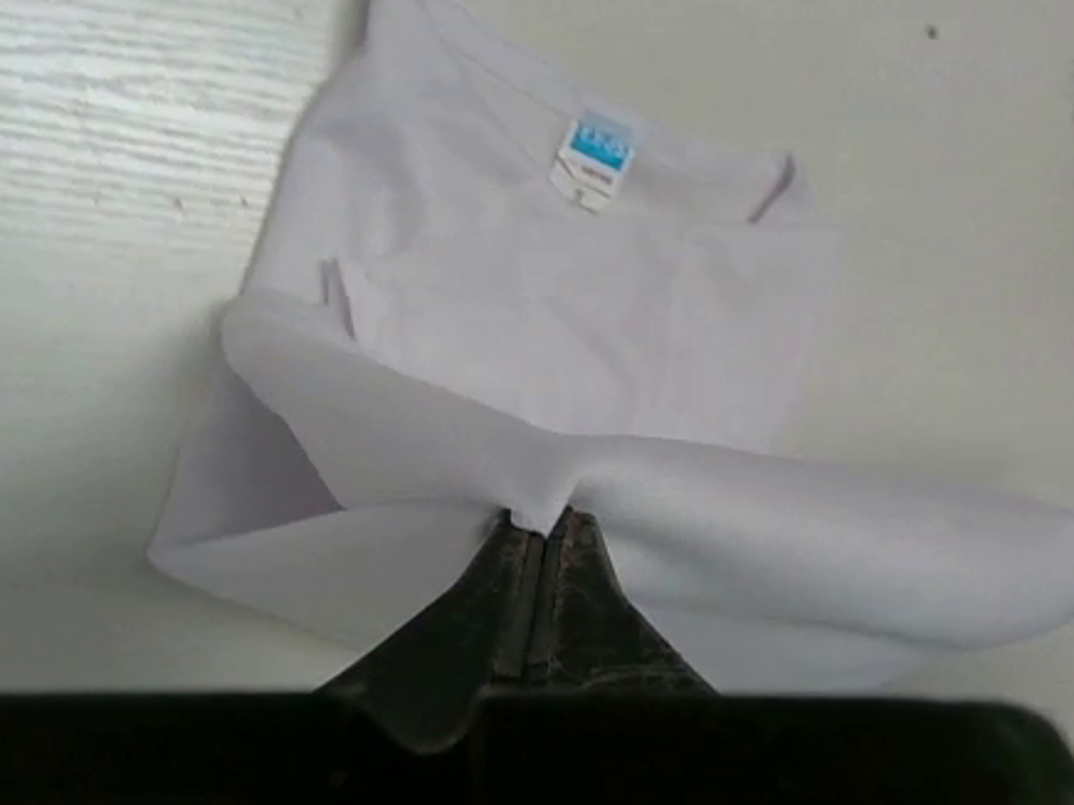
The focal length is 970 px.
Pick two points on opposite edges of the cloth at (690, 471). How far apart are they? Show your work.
True size ≈ 23.9 cm
Edge pixels: (259, 250), (1014, 638)
Size in the image = √((1014 - 259)² + (638 - 250)²) = 849 px
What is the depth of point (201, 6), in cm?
27.5
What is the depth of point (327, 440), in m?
0.209
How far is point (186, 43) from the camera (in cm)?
27.4
